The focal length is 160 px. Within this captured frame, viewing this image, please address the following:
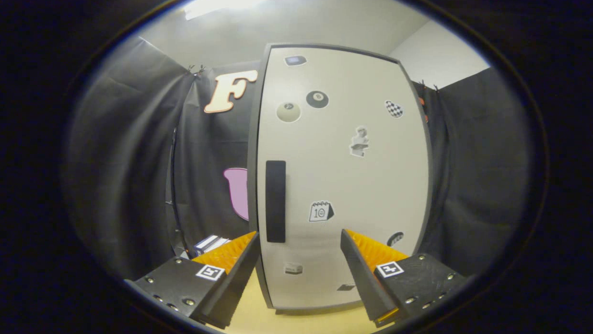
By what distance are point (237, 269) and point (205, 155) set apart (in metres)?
0.71

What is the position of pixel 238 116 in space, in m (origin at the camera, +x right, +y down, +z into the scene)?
(-0.275, -0.273, 0.669)

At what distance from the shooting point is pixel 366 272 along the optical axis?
69 mm

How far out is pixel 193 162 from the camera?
25.18 inches

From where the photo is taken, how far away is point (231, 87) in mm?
677

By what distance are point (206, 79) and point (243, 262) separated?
100.9cm

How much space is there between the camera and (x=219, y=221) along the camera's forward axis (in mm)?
638

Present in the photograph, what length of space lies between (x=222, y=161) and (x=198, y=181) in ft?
0.56

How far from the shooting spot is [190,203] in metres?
0.63

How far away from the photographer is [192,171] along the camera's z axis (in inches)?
25.18

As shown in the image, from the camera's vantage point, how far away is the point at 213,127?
0.67 meters

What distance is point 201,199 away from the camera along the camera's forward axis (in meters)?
0.64

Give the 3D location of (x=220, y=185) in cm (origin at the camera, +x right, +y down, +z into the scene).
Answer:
(-34.8, 9.4, 65.4)

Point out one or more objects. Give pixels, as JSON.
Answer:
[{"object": "pale wooden tabletop", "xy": [260, 318]}, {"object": "white cabinet", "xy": [341, 184]}, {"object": "small white-and-blue box", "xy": [209, 243]}]

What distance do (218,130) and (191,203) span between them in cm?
42.8
